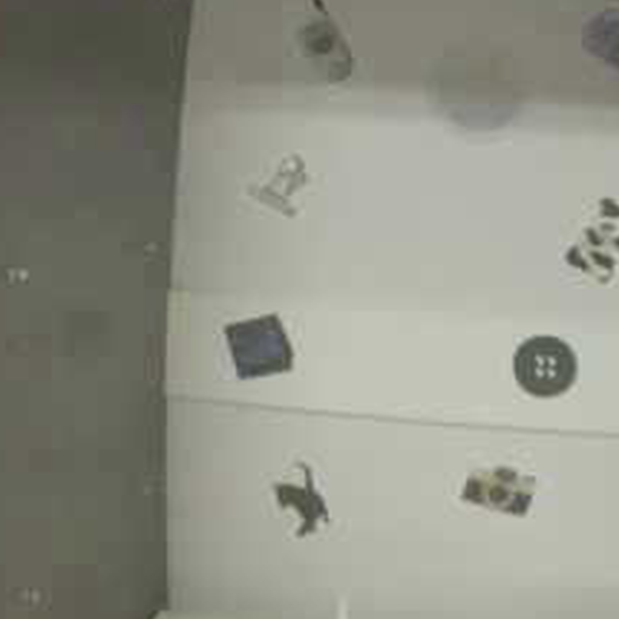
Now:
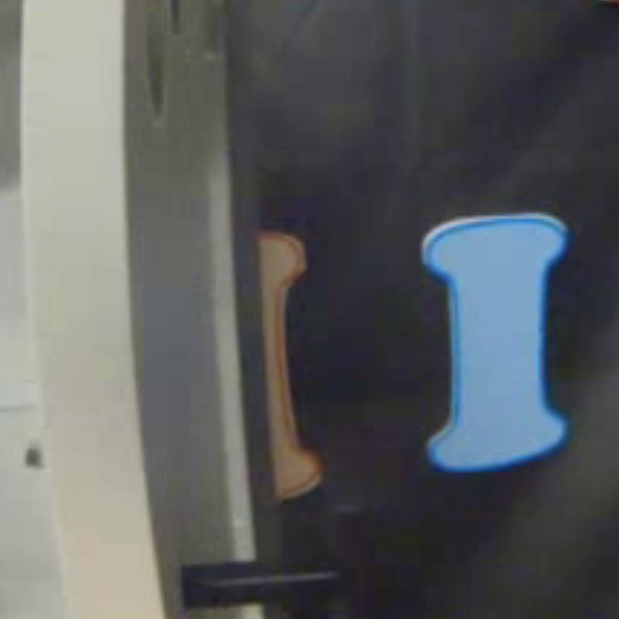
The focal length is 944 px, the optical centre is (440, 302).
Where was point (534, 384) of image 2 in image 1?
out of view
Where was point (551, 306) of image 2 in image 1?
out of view
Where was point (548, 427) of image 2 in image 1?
out of view
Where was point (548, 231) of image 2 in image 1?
out of view
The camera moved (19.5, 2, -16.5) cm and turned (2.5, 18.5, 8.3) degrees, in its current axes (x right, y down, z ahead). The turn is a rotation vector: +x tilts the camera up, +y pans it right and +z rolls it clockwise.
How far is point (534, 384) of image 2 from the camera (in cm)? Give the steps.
In image 1: out of view, so can't triangulate
Depth: about 106.9 cm
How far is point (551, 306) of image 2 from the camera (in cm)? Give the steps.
In image 1: out of view, so can't triangulate
Depth: about 106.7 cm
